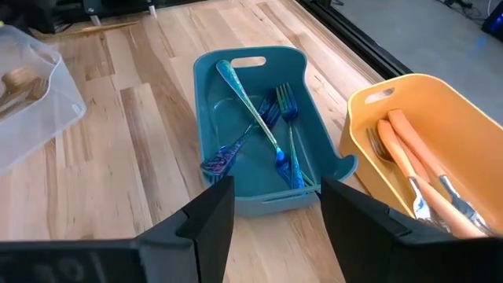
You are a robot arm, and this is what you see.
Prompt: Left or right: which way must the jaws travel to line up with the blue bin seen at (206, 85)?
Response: left

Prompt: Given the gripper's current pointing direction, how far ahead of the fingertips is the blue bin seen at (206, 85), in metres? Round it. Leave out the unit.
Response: 0.24

